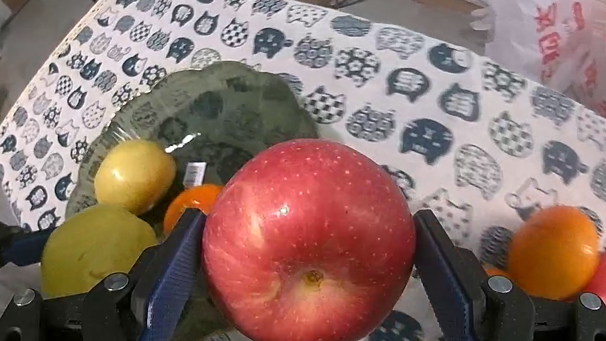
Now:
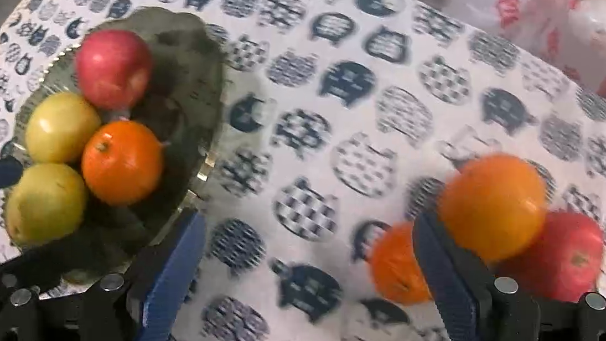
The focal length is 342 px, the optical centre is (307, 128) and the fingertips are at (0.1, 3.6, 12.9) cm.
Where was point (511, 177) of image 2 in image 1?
[567, 224]
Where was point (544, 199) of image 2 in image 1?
[594, 241]
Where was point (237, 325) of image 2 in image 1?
out of view
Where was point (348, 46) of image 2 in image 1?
[425, 102]
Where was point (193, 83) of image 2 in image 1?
[270, 132]
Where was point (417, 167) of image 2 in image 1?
[489, 218]
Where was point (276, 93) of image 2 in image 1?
[358, 147]
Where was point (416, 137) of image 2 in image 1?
[488, 190]
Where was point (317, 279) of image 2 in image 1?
[402, 322]
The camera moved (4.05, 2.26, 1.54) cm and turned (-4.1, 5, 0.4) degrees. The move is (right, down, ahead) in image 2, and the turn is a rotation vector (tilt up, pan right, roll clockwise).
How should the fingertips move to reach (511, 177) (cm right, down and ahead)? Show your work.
In image 1: (567, 224)
Lens distortion: too large to triangulate
Depth by eye ≈ 15.8 cm
Right of the camera ≈ 10.9 cm
Down from the camera ≈ 2.7 cm
From the fingertips = (right, down, depth) − fingertips = (10.9, 2.7, 15.8) − (0.1, 3.6, 12.9) = (10.8, -0.9, 2.9) cm
Between the fingers? no
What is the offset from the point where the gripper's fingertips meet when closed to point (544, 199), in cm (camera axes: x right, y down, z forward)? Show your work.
In image 1: (594, 241)
Lens distortion: too large to triangulate
Depth by eye ≈ 15.5 cm
Right of the camera ≈ 13.3 cm
Down from the camera ≈ 4.0 cm
From the fingertips = (right, down, depth) − fingertips = (13.3, 4.0, 15.5) − (0.1, 3.6, 12.9) = (13.2, 0.4, 2.6) cm
Between the fingers? no
